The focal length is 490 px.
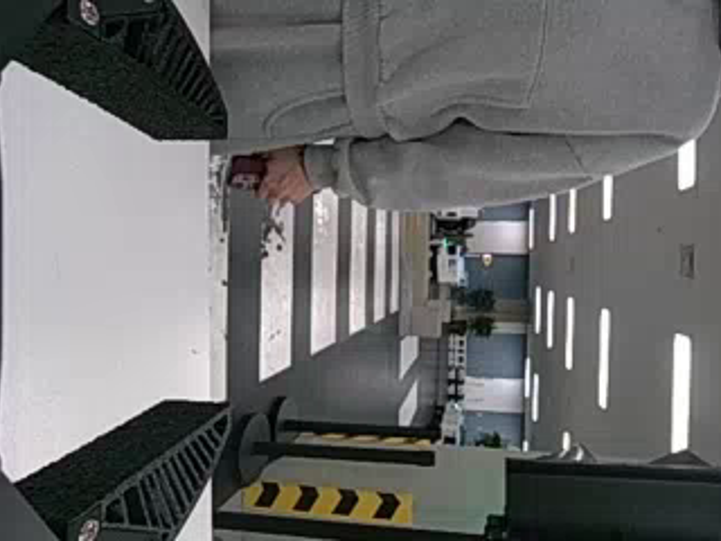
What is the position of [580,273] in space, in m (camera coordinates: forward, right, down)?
(7.357, 3.447, 0.054)

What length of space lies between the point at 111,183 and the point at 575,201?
845.3 centimetres

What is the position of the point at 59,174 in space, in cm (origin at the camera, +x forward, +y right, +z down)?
(40.6, -23.3, -7.5)

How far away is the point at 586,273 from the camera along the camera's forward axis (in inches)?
271.62

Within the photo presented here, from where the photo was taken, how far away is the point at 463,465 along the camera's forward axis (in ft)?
8.455

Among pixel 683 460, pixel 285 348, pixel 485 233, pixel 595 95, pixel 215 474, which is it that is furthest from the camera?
pixel 485 233

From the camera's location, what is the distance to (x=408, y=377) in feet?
24.819

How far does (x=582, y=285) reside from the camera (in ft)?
23.677

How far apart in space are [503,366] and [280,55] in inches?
458.01

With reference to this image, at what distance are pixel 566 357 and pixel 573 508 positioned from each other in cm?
753.6

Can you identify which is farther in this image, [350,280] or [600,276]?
[600,276]

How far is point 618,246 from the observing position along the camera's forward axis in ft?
17.764

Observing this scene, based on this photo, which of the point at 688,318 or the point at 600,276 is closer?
the point at 688,318

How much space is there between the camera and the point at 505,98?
576 mm

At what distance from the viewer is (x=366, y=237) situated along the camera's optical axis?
4604 millimetres

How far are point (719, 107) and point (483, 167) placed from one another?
3.509m

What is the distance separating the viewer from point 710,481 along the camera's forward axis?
131.8cm

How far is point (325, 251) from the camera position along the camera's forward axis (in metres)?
3.427

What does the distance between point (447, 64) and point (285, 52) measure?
0.671 feet

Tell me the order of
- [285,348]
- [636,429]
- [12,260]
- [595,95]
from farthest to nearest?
[636,429] → [285,348] → [595,95] → [12,260]

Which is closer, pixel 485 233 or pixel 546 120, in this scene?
pixel 546 120

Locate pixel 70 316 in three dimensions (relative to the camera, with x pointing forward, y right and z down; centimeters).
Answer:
(41.8, -23.1, 3.7)

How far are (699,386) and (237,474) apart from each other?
315.6cm
